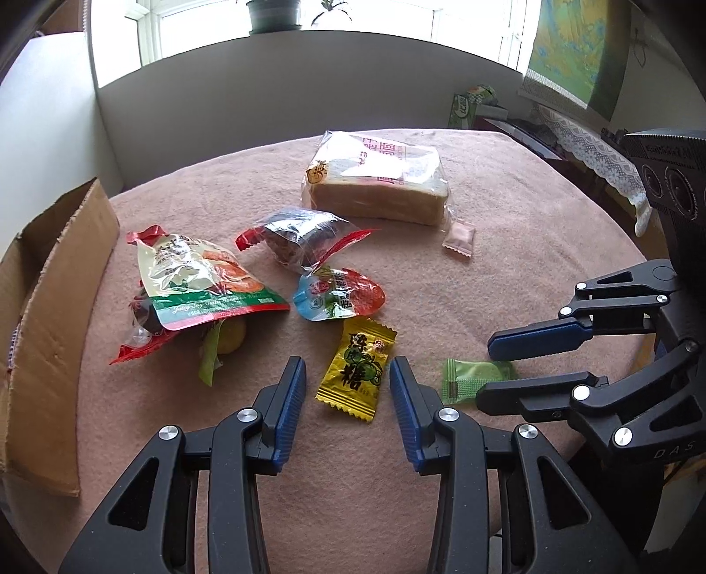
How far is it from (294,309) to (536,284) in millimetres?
173

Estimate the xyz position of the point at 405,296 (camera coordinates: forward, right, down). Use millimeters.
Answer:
(158, 34, 2)

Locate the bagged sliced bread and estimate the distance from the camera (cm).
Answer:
(380, 177), 18.4 cm

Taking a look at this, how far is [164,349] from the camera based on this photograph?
5.00 inches

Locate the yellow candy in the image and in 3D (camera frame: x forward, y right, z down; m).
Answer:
(358, 369), at (0.120, 0.005, 0.034)

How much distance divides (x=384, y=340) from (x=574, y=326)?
99 millimetres

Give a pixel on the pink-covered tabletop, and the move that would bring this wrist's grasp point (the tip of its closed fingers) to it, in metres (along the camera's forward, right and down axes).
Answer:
[508,265], offset (0.048, 0.121, -0.056)

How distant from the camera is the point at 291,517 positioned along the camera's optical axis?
0.083 meters

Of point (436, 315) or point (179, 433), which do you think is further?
point (436, 315)

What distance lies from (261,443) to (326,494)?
4.7cm

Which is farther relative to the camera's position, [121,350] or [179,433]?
[121,350]

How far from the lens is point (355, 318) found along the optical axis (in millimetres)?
132

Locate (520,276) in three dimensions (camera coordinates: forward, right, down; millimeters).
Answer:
(173, 128, -13)

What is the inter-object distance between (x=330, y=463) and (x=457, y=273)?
13.7cm

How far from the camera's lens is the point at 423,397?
0.090 meters

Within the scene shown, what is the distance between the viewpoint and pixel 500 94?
75.6 centimetres

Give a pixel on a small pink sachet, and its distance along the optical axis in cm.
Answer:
(459, 236), 18.9 cm

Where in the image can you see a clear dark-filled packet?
(305, 239)

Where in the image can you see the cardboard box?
[58, 287]

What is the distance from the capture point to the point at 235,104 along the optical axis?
542 millimetres

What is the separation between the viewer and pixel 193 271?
12.2 cm

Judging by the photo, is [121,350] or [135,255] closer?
[121,350]

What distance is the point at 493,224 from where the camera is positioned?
0.692 ft
